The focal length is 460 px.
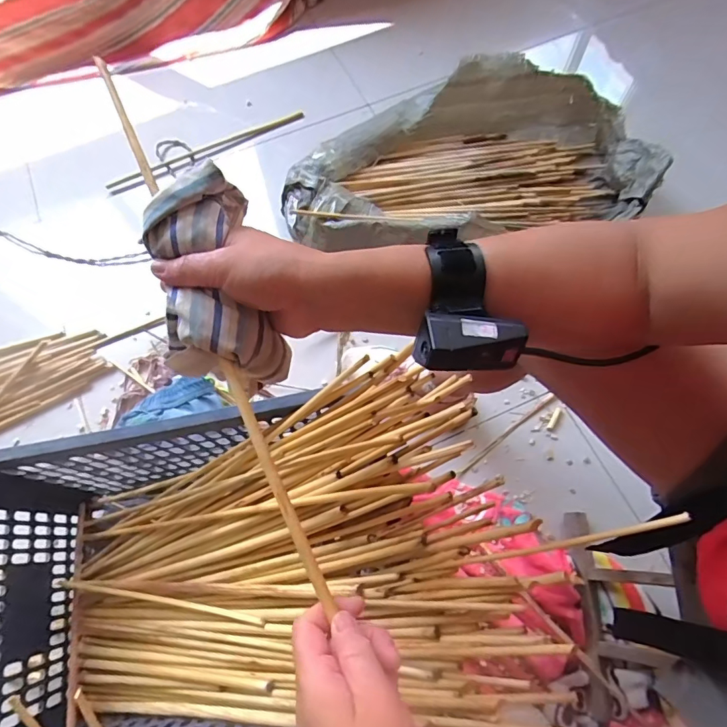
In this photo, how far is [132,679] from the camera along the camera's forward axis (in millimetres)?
552

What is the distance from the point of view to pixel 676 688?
419 mm

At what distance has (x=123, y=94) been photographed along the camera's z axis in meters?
1.227

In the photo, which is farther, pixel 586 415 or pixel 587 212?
pixel 587 212

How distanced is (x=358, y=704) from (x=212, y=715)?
14.41 inches

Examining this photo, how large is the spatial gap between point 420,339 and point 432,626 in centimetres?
27.5

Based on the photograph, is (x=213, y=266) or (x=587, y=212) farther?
(x=587, y=212)

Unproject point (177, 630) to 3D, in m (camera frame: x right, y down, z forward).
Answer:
(-0.224, 0.320, 0.536)

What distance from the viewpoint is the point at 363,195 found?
91.2 cm

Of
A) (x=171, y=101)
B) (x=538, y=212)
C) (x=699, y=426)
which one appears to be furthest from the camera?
(x=171, y=101)

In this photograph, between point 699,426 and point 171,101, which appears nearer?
point 699,426

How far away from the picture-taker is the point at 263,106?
1148 millimetres

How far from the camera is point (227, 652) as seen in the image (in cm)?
49.8

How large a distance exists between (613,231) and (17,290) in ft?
4.068

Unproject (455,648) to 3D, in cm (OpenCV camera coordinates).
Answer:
(8.0, 25.0, 39.9)

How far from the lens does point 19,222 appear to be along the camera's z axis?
1.079 m

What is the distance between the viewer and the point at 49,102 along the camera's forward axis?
1147 millimetres

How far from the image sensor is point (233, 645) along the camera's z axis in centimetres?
49.6

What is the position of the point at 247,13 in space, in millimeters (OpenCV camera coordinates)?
(-311, -937, 1222)

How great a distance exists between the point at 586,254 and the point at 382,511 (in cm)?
29.6

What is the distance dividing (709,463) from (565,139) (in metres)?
0.892

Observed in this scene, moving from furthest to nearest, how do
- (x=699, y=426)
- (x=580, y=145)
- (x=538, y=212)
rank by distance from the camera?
(x=580, y=145)
(x=538, y=212)
(x=699, y=426)

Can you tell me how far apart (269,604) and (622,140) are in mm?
1070
